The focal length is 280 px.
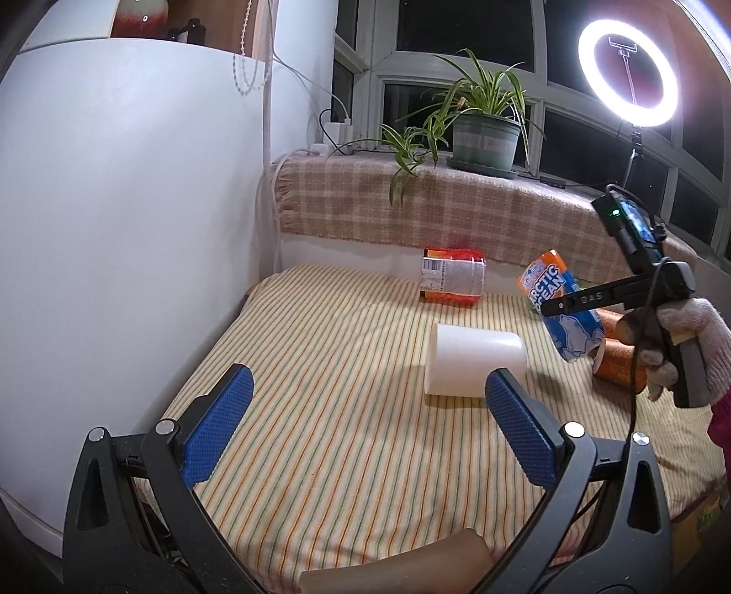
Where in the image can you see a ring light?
(628,87)

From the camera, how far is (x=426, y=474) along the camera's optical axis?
197mm

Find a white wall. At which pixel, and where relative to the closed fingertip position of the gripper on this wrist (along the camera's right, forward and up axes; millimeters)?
[128, 219], offset (-251, 81, 109)

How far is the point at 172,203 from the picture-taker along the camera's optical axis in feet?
0.90

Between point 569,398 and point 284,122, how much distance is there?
25.31 inches

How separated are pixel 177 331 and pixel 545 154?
133.4 centimetres

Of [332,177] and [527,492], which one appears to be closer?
[527,492]

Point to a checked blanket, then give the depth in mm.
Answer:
(457, 214), 422 mm

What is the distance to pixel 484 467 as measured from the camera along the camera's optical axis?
0.20m

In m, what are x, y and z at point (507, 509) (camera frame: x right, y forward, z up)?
(0.117, 0.157, -0.182)

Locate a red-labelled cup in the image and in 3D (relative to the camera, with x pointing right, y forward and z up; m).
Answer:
[452,281], at (0.127, 0.400, 0.013)

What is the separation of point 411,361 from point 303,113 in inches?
21.43

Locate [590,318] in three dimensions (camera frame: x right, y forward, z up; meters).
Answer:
(0.256, 0.245, -0.032)

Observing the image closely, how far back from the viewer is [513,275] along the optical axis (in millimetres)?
446

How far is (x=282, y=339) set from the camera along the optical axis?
344 millimetres

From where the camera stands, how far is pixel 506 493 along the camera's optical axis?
0.562 ft

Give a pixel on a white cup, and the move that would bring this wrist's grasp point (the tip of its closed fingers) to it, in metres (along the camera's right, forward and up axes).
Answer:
[475, 360], offset (0.102, 0.111, -0.030)

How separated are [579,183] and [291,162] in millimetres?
1210

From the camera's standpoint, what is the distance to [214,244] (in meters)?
0.37

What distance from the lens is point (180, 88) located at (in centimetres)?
21.7

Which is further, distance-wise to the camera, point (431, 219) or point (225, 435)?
point (431, 219)

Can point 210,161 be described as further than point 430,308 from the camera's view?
No
